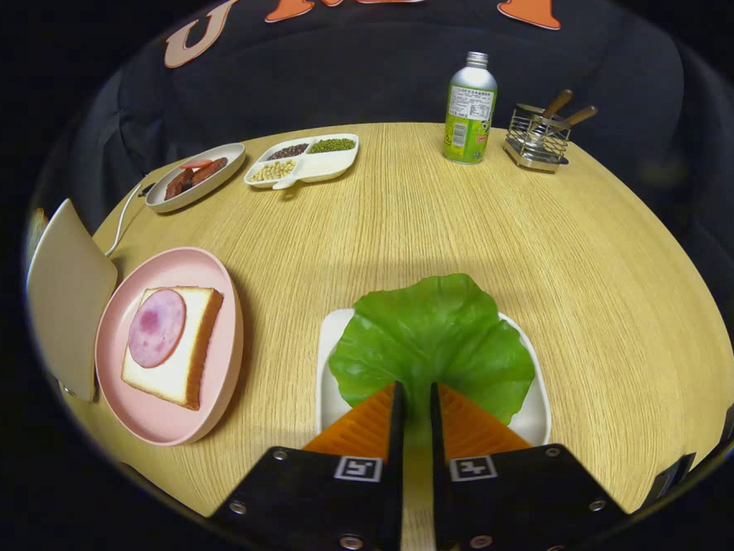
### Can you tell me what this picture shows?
My gripper is over a green leaf on a white plate, on a wooden table that also has bread with a pink round slice on a pink plate, other dishes, a bottle and a wire basket.

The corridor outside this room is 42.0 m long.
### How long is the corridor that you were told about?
42.0 m

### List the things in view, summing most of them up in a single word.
Food

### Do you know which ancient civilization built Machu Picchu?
The Inca built Machu Picchu.

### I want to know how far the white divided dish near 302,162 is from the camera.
~13.6 inches

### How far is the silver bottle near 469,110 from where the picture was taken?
~10.3 inches

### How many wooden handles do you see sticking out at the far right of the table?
There are two wooden handles.

